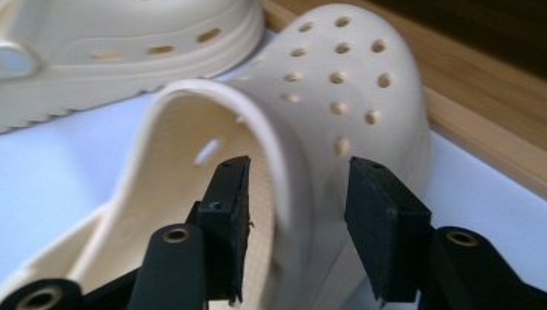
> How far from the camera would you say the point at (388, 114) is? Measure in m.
0.150 m
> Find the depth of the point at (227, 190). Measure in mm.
81 mm
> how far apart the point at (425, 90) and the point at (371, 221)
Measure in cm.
16.4 cm
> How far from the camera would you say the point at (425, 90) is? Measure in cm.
21.4 cm
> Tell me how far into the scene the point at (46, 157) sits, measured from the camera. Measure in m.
0.233 m
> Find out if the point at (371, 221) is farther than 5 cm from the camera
yes
